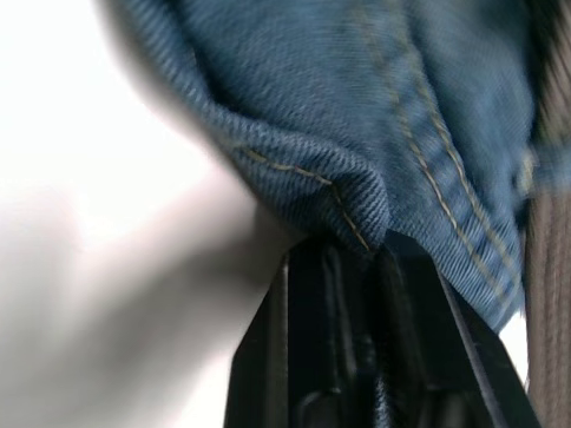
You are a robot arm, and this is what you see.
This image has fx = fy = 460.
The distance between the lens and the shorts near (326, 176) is 78 mm.
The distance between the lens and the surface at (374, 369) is 62 mm.
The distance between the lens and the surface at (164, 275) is 84 mm.
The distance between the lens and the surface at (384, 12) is 87 mm.
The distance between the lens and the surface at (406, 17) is 90 mm.
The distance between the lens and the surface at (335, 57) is 81 mm.
